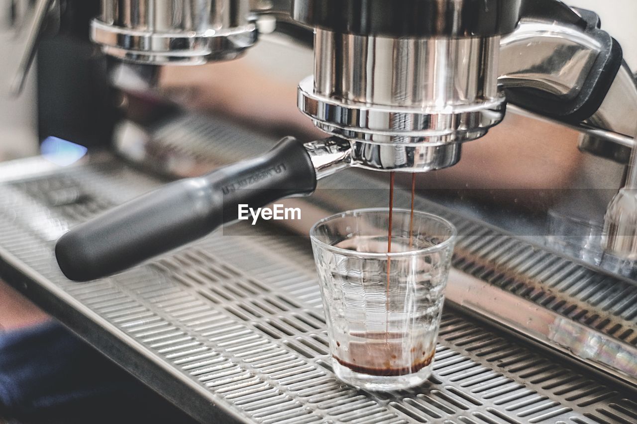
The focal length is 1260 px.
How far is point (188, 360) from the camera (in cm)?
53.0
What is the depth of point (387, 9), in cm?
41.3
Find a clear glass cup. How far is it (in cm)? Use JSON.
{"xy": [382, 294], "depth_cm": 50.3}
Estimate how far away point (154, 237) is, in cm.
45.4
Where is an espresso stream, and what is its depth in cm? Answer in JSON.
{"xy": [393, 340], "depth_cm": 50.3}
